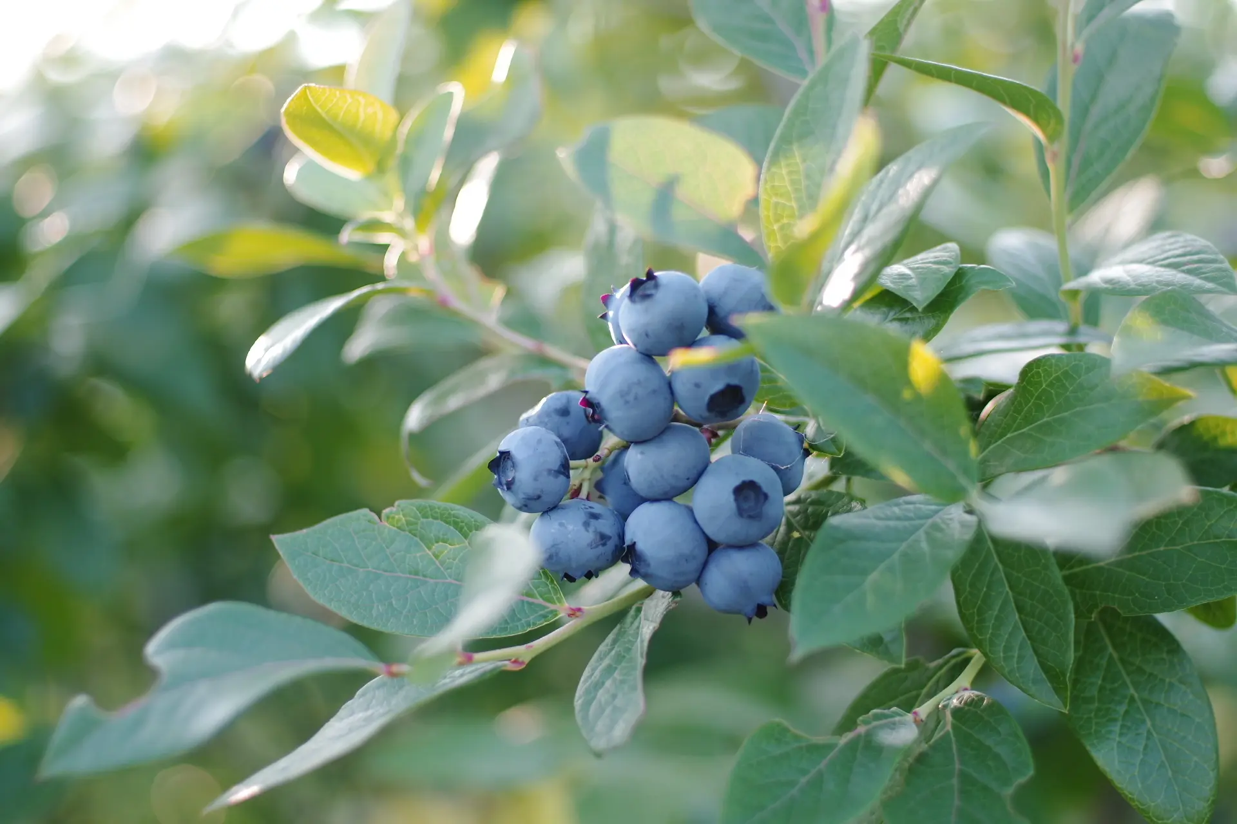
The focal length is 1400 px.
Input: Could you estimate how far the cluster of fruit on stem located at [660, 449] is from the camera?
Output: approx. 236 millimeters
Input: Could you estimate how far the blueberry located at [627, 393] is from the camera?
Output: approx. 233 millimeters
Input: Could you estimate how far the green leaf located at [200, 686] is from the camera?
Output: approx. 211 millimeters
